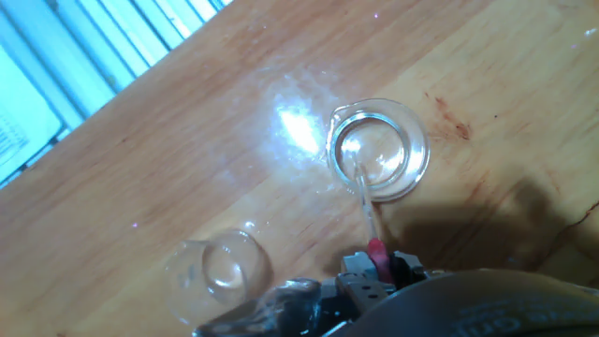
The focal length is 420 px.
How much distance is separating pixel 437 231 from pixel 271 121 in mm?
201

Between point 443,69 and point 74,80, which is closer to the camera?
point 443,69

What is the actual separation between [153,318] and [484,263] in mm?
342

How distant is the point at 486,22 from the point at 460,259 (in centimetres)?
23.4

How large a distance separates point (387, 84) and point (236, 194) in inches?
7.45

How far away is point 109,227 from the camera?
1.467 ft

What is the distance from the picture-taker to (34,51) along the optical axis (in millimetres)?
451

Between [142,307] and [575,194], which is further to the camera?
[142,307]

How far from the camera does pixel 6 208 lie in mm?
455

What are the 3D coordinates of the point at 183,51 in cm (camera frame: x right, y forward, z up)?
(-12.6, 43.9, 12.4)

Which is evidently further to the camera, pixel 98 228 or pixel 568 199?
pixel 98 228

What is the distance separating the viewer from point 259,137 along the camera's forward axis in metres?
0.435

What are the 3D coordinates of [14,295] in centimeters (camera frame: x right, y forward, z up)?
(-31.3, 45.5, -13.3)

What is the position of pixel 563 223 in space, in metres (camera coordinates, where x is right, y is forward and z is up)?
(0.252, 0.416, -0.051)

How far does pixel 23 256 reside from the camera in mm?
454

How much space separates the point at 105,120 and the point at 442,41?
1.161ft

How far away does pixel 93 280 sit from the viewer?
0.449 m

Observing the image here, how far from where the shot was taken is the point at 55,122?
44.9cm

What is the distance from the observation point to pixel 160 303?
44.5 centimetres

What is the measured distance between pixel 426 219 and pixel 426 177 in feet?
0.139

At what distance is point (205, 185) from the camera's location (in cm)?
44.0
